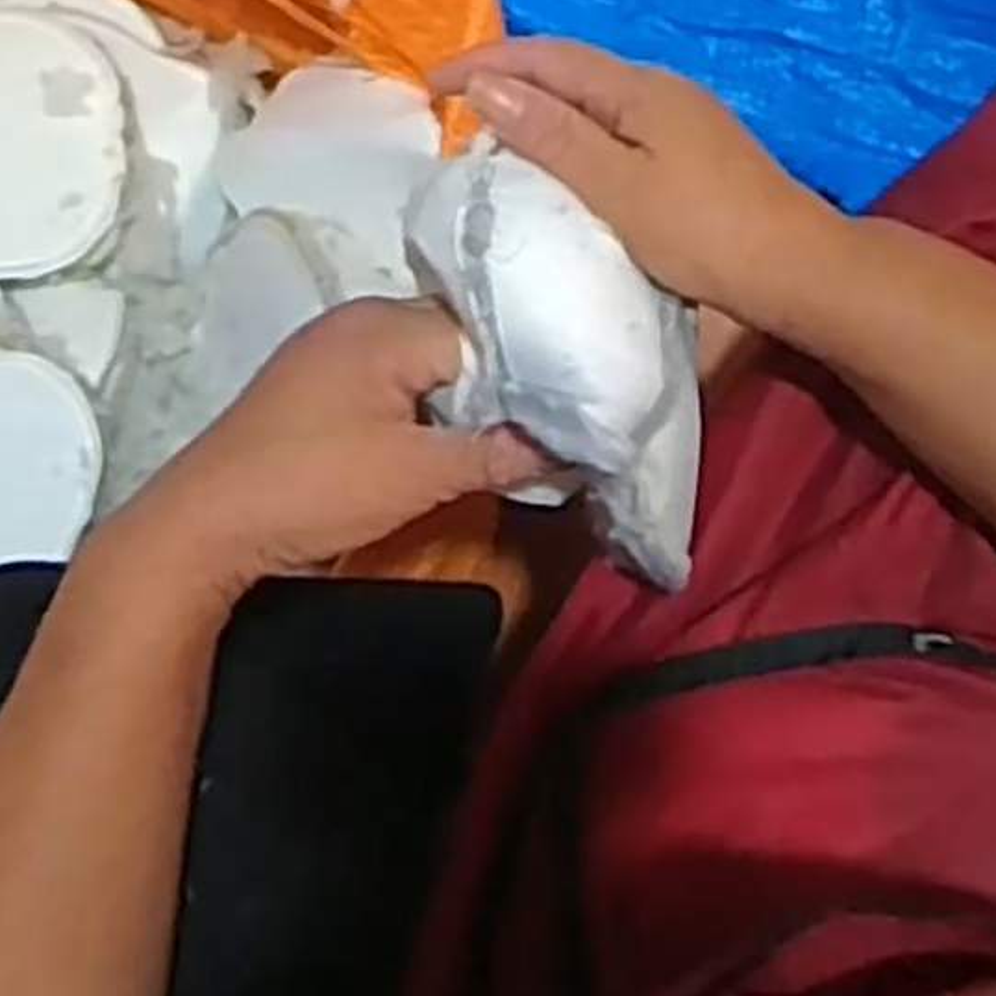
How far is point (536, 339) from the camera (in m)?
0.417
